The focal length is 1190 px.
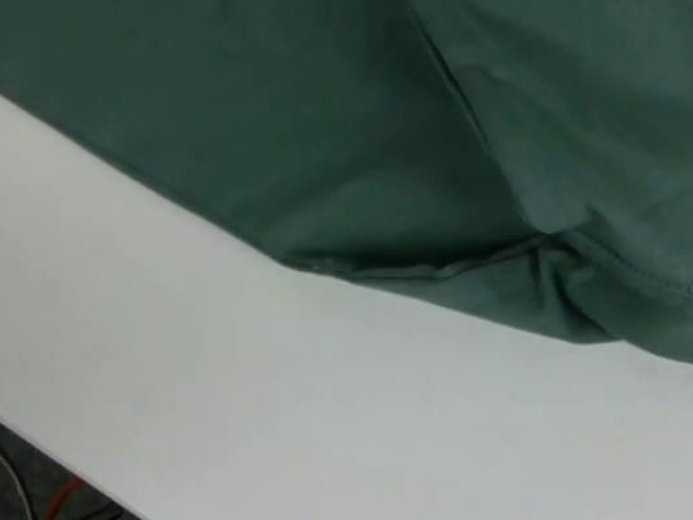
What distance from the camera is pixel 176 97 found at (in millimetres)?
343

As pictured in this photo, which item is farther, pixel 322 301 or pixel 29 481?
pixel 29 481

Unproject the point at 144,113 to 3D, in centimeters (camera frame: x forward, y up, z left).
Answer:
(34.8, 4.0, 5.4)

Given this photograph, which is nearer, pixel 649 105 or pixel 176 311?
pixel 649 105

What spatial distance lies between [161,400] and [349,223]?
75 millimetres

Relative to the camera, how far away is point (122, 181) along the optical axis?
0.351 m

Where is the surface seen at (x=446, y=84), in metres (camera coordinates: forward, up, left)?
(0.276, 0.040, -0.023)

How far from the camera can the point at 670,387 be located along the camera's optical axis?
10.88 inches

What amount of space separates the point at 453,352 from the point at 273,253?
2.26 inches

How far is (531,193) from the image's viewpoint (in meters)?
0.262

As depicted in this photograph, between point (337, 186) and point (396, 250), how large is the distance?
0.024m

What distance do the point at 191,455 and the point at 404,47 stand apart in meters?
0.125

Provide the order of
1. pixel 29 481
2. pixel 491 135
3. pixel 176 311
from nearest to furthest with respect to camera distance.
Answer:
pixel 491 135, pixel 176 311, pixel 29 481

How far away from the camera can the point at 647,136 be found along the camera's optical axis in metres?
0.268

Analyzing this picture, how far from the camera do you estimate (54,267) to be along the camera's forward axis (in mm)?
360

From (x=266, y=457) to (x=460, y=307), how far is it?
2.80 inches

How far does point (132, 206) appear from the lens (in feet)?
1.145

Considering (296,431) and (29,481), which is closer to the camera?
(296,431)

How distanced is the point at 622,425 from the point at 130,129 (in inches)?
6.36

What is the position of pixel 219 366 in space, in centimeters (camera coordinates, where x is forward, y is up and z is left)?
(33.4, -2.9, 3.4)

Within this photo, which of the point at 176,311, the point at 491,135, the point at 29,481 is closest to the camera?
the point at 491,135

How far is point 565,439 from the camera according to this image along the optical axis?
0.288 m

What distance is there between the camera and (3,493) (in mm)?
1294
